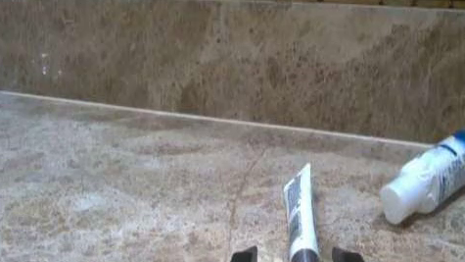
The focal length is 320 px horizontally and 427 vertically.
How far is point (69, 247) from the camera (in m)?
0.256
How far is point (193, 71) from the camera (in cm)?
43.6
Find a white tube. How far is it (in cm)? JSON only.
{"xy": [301, 217], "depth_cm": 25.4}
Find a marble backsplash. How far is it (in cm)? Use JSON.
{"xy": [256, 45], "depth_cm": 40.6}
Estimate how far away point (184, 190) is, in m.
0.317
